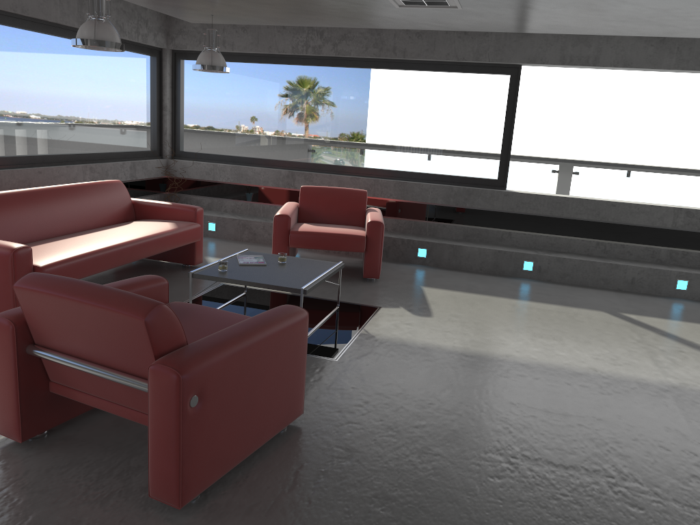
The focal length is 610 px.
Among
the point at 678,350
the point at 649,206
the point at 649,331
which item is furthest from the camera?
the point at 649,206

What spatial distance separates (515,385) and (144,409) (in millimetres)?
2467

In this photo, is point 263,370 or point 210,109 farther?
point 210,109

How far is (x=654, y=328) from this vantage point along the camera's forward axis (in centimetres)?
559

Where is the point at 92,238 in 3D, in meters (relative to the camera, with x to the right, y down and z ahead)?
(-2.25, -0.21, 5.29)

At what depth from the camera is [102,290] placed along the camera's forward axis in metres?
2.58

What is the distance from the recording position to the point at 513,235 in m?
7.51

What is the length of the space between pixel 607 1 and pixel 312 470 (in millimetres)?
3869

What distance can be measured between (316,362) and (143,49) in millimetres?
5646

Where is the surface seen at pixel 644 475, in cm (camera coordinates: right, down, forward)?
(151, 109, 310)

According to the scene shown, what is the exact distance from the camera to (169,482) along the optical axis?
98.5 inches

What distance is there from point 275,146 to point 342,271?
243cm

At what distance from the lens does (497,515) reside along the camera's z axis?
2.69 meters

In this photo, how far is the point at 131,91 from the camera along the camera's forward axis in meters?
7.90

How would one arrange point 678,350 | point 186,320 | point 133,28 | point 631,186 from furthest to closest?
1. point 631,186
2. point 133,28
3. point 678,350
4. point 186,320

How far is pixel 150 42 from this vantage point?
25.9ft

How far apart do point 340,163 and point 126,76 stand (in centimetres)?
295

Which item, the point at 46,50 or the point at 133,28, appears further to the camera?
the point at 133,28

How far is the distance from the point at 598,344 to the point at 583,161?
4913 mm

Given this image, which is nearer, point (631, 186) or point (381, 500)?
point (381, 500)

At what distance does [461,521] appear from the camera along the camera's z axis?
8.66 feet

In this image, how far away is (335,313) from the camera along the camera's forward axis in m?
5.38

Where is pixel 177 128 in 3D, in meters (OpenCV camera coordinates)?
(-2.46, -1.90, 8.63)
